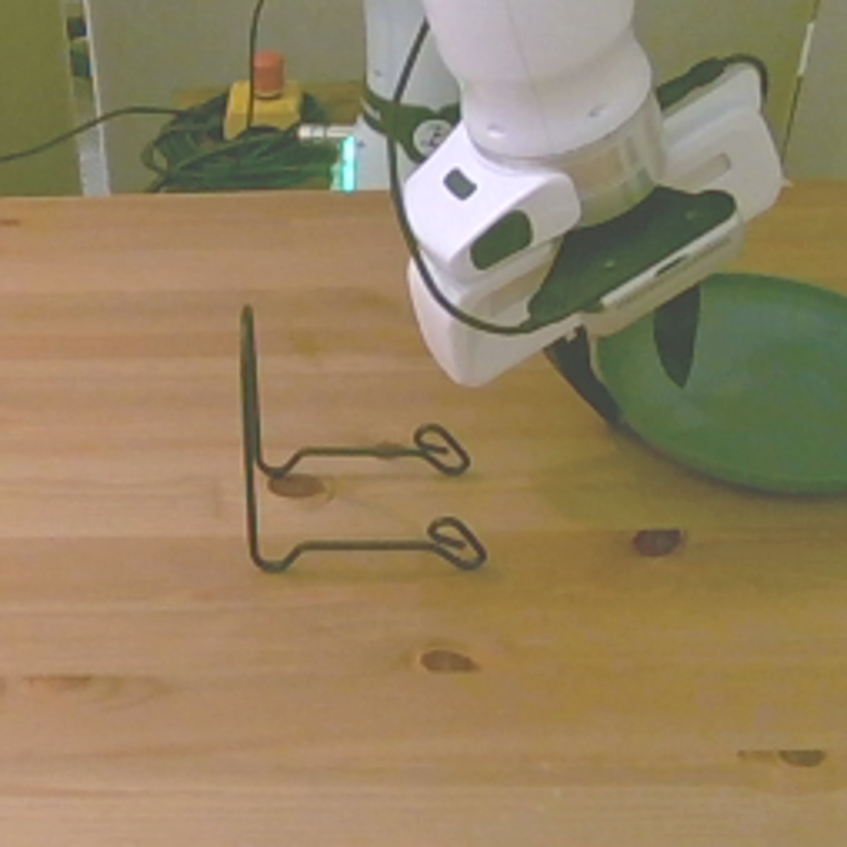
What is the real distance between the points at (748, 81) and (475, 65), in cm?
17.0
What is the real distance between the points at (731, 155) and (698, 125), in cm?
3.0
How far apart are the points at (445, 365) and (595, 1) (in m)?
0.203
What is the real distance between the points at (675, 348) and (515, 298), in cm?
13.3
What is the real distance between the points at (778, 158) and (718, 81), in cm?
5.5
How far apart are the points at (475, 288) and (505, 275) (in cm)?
1.6
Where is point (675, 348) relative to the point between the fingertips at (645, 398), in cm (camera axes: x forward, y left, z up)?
-2.2, -0.9, 2.9
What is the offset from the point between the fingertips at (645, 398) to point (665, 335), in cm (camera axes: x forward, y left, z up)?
-1.9, -0.5, 3.7
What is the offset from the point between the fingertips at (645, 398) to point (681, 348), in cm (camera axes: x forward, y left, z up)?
-2.8, -1.1, 3.0
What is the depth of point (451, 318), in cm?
62.3
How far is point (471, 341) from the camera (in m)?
0.641
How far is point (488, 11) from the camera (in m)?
0.532
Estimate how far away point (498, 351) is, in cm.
65.4
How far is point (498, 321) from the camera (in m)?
0.643
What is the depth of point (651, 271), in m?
0.663
